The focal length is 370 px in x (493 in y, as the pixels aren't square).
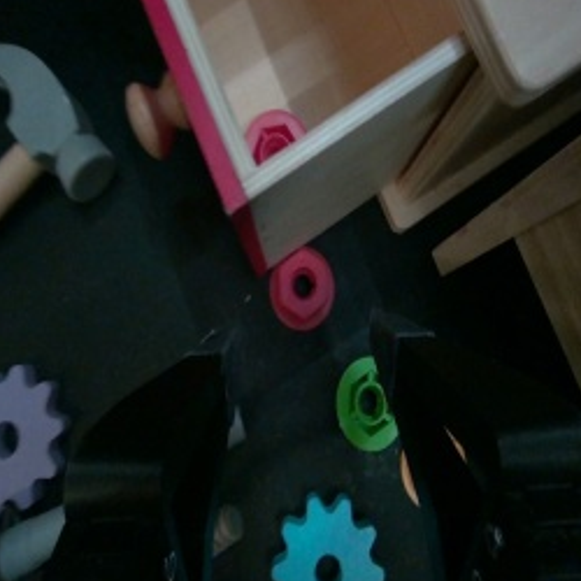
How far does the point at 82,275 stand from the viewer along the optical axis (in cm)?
20.1

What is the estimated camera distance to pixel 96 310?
198 mm

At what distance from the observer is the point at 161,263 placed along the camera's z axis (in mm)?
203

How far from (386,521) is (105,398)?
0.155 metres

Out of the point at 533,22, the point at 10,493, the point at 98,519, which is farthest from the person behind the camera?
the point at 10,493

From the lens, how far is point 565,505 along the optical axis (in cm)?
6.9

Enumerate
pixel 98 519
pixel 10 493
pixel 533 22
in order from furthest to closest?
1. pixel 10 493
2. pixel 533 22
3. pixel 98 519

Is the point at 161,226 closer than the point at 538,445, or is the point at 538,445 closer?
the point at 538,445

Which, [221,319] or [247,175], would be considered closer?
[247,175]

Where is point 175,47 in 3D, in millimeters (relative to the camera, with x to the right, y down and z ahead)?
(-34, -54, 108)

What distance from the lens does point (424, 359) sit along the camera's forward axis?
101 mm

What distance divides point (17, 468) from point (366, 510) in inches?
7.01

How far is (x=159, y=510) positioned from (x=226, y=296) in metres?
0.134

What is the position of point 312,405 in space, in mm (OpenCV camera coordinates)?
(12, 46, 193)

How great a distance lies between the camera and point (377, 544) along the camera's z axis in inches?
7.34

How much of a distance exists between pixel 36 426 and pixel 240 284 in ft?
0.385

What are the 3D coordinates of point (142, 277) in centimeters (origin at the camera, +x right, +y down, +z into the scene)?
(-8.2, -0.5, 20.1)

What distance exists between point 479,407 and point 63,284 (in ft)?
0.682

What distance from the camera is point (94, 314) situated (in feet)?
0.650

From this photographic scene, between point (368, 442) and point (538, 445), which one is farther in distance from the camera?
point (368, 442)

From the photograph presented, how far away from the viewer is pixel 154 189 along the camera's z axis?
20.9 centimetres

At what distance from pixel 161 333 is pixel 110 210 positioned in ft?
0.204

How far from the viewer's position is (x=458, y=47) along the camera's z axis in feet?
0.362
